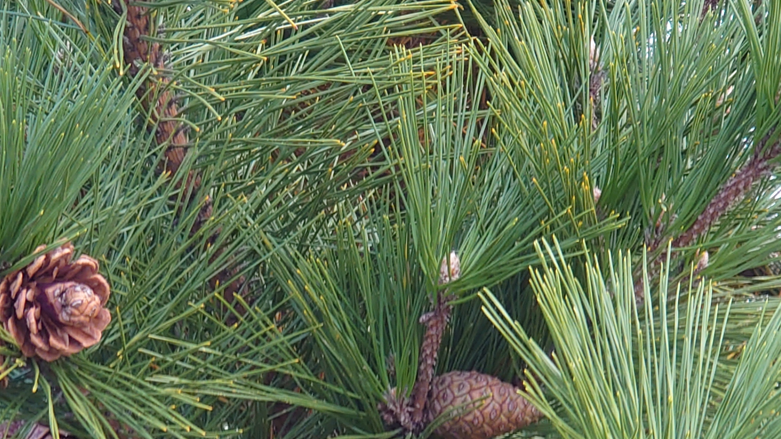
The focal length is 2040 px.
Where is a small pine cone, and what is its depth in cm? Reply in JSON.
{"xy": [476, 409], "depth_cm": 88.2}
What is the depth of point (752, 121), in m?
0.830
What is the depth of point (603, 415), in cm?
72.3
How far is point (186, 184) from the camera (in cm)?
92.0
